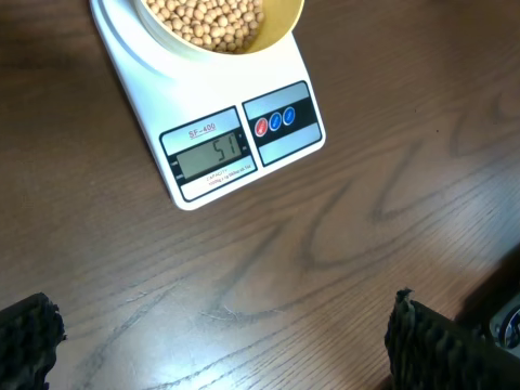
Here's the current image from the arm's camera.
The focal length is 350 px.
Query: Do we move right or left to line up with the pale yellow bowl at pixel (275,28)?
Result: right
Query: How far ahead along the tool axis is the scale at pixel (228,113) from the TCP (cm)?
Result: 20.5 centimetres
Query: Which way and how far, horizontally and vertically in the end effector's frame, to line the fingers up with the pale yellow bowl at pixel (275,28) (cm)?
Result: 3.5 centimetres to the right, then 6.9 centimetres up
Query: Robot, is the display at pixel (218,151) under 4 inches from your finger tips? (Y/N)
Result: N
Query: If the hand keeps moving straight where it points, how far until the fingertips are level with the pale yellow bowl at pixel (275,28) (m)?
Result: 0.207 metres
